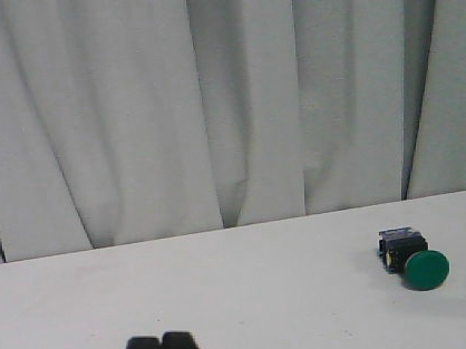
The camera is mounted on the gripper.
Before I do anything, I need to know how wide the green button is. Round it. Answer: 4 cm
